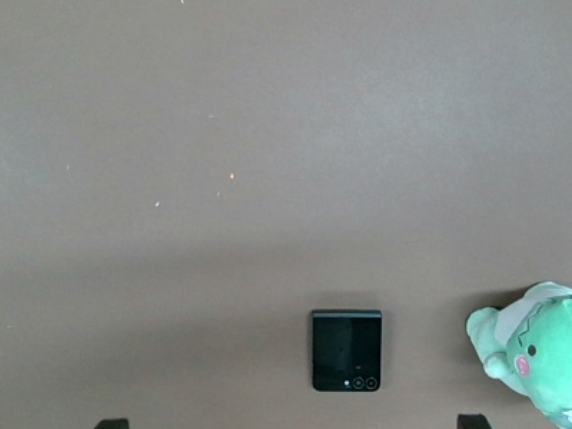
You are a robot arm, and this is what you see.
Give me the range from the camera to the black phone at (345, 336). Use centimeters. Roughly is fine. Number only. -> 56
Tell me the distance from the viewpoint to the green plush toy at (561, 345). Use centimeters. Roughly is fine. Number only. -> 40
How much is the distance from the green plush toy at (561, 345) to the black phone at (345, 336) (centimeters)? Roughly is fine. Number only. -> 22
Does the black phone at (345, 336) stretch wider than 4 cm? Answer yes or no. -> Yes
